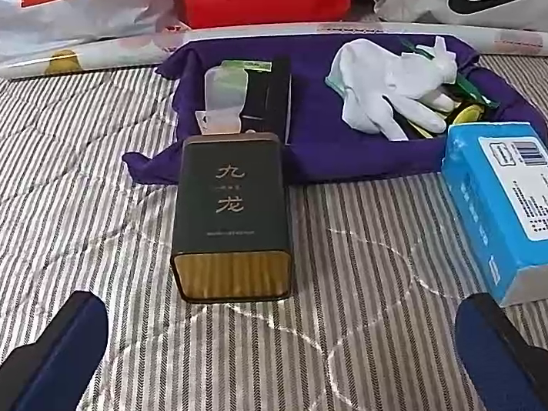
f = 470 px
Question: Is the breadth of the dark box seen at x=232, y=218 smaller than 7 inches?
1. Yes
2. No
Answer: 1

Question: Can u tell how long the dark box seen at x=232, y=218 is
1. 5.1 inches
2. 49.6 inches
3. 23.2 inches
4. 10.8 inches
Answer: 1

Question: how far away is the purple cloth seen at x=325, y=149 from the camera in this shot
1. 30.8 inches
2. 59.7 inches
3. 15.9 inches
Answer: 3

